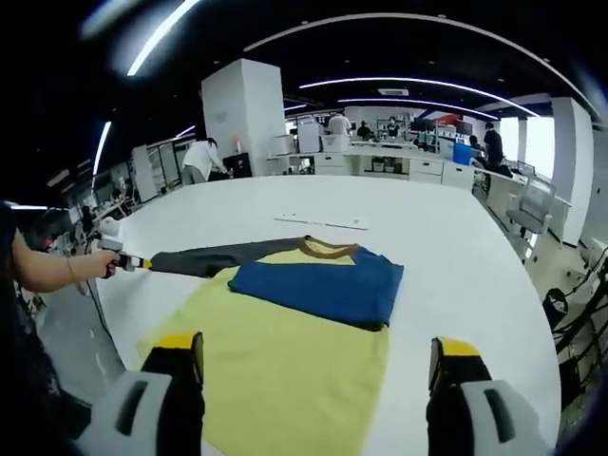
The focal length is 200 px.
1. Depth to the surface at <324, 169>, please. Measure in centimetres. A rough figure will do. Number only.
239
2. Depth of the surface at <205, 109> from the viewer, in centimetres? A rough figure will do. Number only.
261
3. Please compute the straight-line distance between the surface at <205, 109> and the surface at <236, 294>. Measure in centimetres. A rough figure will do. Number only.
379
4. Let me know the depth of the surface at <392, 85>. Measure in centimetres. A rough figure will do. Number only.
410
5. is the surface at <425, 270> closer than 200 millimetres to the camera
No.
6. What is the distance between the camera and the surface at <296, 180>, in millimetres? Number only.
1016
